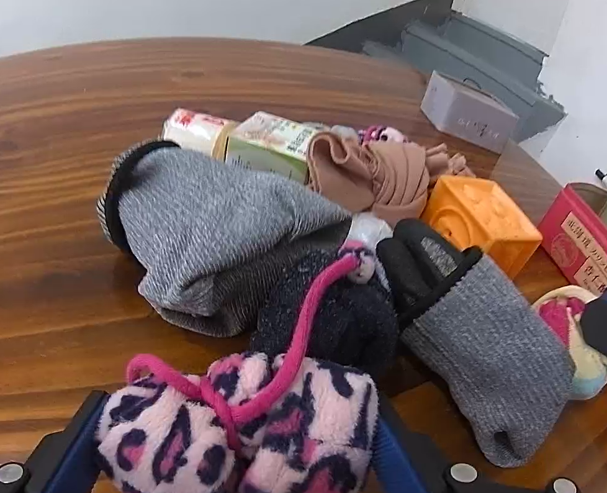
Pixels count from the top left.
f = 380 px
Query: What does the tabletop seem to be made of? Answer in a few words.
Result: Brown, glossy wood
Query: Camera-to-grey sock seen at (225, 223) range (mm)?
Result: 130
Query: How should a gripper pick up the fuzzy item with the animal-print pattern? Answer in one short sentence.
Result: Close the jaws gently around its soft body and avoid pulling on the cord.
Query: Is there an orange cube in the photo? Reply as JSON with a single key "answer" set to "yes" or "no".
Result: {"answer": "yes"}
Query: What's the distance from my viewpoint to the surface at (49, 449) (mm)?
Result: 67
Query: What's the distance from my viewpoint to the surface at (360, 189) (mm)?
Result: 195
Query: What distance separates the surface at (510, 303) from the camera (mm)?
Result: 133
